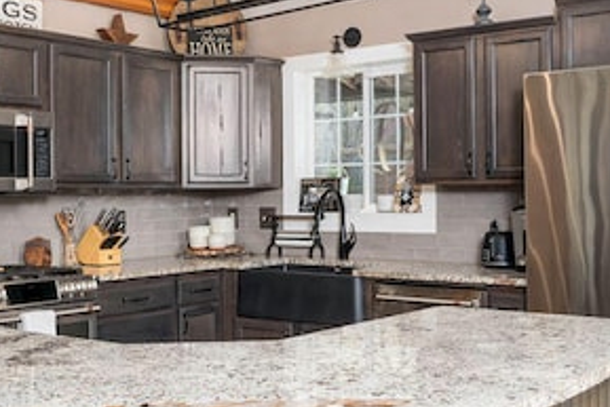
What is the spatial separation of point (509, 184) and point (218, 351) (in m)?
2.94

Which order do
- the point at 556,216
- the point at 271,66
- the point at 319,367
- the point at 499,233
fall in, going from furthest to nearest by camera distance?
1. the point at 271,66
2. the point at 499,233
3. the point at 556,216
4. the point at 319,367

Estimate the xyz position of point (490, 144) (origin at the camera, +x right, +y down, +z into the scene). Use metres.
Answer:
(0.95, -0.30, 4.72)

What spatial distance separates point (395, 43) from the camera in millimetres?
5435

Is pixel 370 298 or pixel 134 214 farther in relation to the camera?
pixel 134 214

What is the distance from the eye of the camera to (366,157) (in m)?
5.71

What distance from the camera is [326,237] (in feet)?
19.0

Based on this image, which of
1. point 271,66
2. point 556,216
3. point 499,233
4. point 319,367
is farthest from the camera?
point 271,66

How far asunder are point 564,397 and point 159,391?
0.80 m

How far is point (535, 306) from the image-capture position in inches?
161

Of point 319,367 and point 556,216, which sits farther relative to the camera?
point 556,216

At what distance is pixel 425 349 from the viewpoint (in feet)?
7.31

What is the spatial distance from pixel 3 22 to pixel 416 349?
3.54 meters

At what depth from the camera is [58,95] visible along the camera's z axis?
15.5 ft

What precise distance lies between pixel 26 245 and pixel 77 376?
3252mm

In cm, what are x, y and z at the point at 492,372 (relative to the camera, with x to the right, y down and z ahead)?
(39, 36, 195)

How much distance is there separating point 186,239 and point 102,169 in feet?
3.71

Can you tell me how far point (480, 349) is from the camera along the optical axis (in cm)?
224

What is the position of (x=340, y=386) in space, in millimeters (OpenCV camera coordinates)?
(68, 356, 1770)

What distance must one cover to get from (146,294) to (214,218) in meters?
1.30

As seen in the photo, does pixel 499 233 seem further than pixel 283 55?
No

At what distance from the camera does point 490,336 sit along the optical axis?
8.00ft

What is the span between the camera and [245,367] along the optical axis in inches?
77.1
